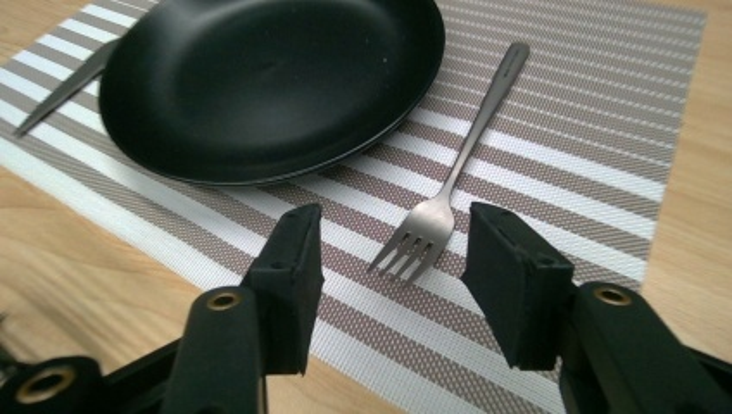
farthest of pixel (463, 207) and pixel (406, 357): pixel (463, 207)
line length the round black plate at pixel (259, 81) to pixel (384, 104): 87 mm
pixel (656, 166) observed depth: 189 mm
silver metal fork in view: yes
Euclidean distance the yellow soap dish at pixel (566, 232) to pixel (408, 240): yellow soap dish not visible
